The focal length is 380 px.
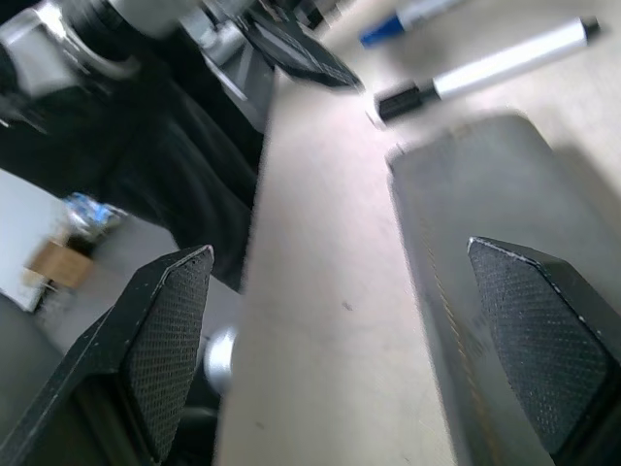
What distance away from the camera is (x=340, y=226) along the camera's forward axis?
0.656 ft

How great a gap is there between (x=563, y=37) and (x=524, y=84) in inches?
1.10

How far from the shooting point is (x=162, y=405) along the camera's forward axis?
67mm

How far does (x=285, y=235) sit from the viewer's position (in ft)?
0.74

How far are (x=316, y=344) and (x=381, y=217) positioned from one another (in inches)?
2.66

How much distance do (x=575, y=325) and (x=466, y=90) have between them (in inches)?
6.59

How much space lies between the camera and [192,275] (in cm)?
8.8

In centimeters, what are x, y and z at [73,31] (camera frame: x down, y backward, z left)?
(-13.7, -25.8, 15.8)

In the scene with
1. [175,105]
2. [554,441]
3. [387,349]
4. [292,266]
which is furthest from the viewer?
[175,105]

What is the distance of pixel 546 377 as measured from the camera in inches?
2.71

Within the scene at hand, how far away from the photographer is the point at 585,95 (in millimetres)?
155

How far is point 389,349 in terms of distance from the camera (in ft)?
0.47

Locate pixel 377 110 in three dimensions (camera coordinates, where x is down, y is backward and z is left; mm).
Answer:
(-72, -224, -42)

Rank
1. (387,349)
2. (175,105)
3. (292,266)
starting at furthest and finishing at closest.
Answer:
1. (175,105)
2. (292,266)
3. (387,349)

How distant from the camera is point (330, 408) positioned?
148 millimetres

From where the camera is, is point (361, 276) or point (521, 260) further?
point (361, 276)

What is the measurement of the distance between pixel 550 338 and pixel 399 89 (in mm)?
183

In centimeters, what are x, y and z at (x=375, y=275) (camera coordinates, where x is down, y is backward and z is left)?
(1.9, -16.9, -3.1)

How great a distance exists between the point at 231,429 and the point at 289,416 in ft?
0.11

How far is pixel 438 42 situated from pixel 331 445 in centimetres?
23.2

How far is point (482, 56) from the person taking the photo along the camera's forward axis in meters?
0.20

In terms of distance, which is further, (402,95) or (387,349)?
(402,95)

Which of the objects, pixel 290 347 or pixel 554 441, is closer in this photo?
pixel 554 441
